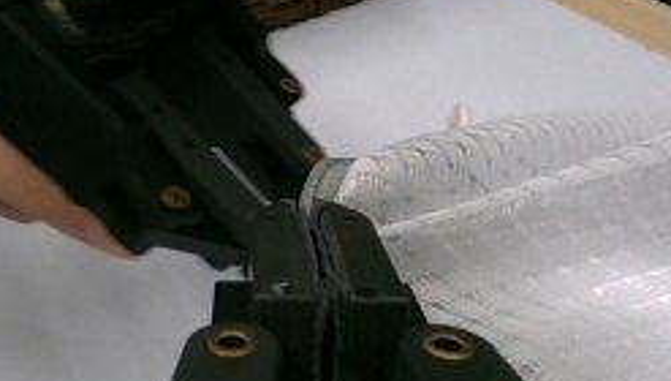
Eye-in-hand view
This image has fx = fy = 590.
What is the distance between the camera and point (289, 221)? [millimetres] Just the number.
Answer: 104
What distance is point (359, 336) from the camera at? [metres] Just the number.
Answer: 0.077
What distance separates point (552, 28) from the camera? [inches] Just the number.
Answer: 15.9
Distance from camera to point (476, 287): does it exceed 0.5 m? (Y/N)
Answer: N
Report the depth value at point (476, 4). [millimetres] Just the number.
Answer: 424
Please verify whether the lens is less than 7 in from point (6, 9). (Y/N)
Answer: Y
